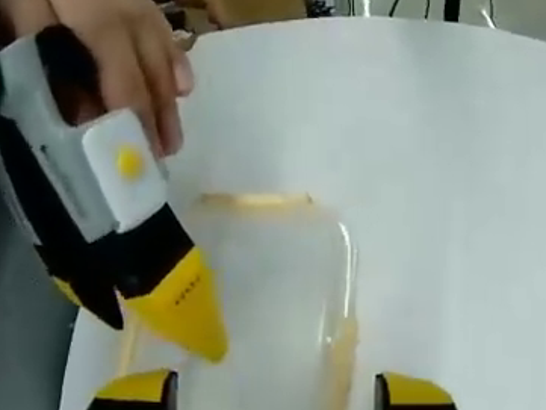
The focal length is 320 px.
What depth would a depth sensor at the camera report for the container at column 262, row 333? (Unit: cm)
20.6 cm.

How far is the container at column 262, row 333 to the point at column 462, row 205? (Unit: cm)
18.0 cm.

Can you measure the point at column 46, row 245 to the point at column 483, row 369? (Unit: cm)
27.0 cm.

